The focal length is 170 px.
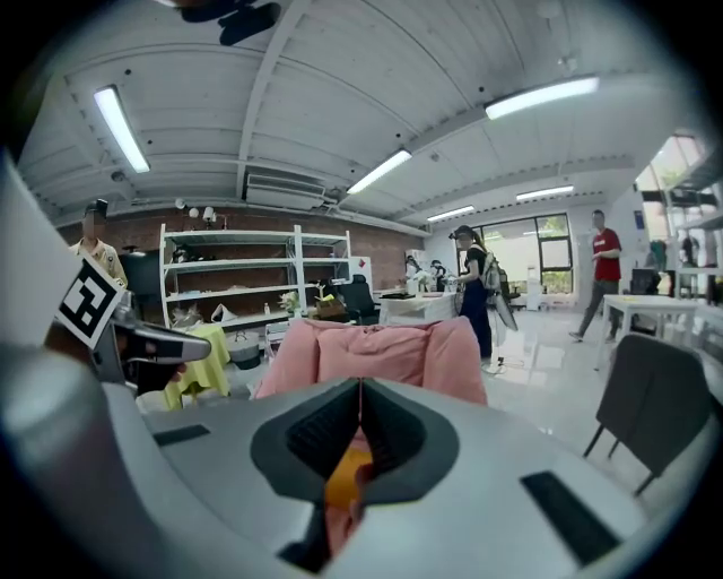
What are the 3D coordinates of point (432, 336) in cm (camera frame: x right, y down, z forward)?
(20.5, 13.3, 48.3)

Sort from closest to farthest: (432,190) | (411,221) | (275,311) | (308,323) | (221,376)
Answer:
(308,323) < (221,376) < (275,311) < (432,190) < (411,221)

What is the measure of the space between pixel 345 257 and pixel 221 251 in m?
2.163

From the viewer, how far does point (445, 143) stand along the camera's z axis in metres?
1.794

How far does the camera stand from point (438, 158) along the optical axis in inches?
84.24

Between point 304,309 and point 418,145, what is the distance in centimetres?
282.8

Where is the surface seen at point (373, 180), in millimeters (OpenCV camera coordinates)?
(143, -1607, 2206)

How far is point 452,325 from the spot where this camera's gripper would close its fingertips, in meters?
0.443

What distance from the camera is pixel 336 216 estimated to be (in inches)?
134.39

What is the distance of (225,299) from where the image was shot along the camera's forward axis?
232.2 centimetres

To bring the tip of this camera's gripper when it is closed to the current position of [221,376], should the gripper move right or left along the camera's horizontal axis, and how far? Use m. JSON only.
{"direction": "left", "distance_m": 1.037}

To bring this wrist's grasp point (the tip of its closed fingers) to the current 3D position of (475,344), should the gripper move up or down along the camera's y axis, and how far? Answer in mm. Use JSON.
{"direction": "down", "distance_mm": 82}

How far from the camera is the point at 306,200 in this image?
2.725 m

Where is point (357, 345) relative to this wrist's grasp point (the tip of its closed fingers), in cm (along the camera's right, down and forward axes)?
(-1.2, 11.7, 42.0)

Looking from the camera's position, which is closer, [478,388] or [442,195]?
[478,388]

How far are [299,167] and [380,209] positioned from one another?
2411mm

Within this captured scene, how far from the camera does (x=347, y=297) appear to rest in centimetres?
255.7

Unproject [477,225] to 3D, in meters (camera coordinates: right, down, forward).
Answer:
(3.237, -1.887, 4.163)

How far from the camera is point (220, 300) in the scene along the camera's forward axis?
2.279 metres

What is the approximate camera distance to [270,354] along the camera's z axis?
1033mm

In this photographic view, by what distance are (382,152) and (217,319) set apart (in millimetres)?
3347

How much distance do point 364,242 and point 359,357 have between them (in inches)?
152.52

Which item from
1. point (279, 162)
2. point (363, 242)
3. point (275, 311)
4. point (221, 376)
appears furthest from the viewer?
point (363, 242)

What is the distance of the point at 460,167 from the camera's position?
234.5cm

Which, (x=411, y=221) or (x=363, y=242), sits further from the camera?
(x=411, y=221)

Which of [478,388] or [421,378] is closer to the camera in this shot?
[478,388]

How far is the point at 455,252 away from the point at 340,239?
3.269 m
